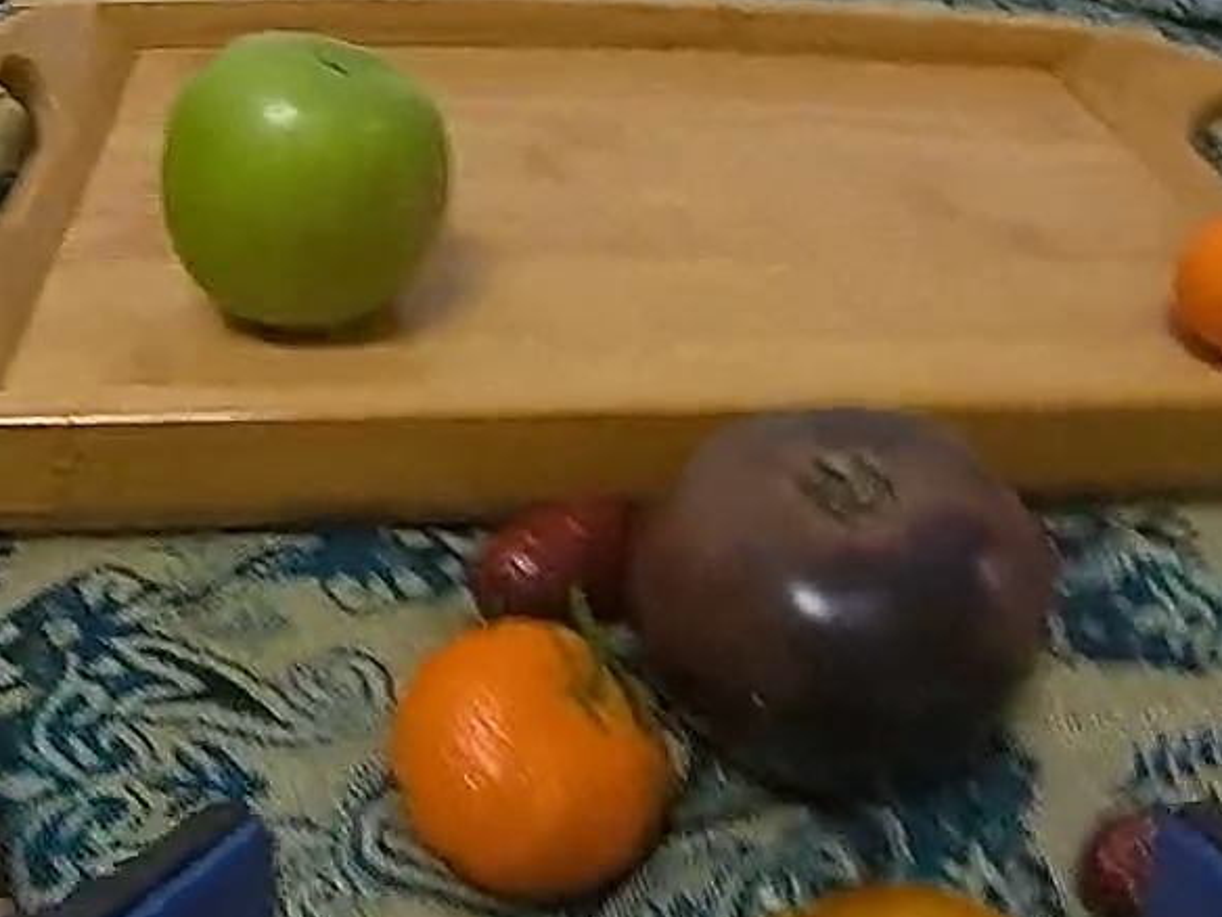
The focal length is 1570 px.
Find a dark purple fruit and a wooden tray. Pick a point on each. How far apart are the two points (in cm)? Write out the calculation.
Dark purple fruit: at (842, 591), depth ≈ 22.7 cm
Wooden tray: at (714, 214), depth ≈ 38.9 cm
Offset in the image plane ≈ 8.1 cm
Depth offset = 38.9 − 22.7 = 16.2 cm
Total distance = √(offset in the image plane² + depth offset²) = √(8.1² + 16.2²) = 18.1 cm
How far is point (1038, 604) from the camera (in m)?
0.241
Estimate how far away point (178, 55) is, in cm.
46.0
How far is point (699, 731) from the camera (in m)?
0.240
